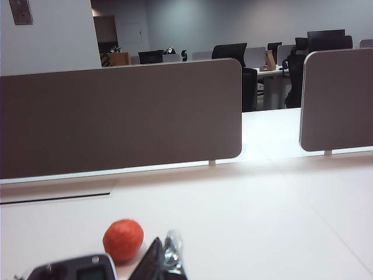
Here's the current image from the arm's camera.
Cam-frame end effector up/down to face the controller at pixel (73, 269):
down
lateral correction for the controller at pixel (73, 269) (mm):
left: 187
